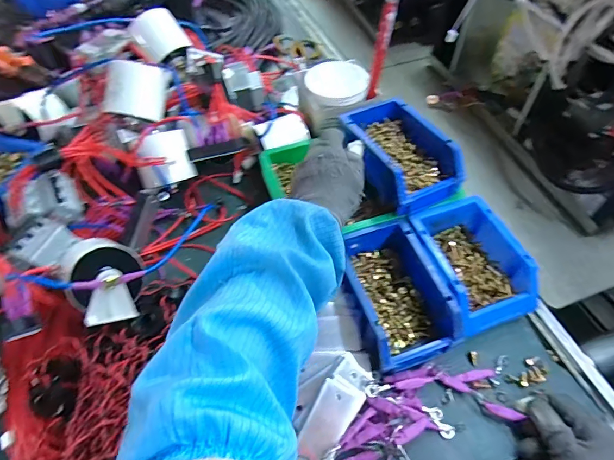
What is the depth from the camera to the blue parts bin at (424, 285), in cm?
47.1
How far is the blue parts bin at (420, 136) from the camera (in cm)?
52.9
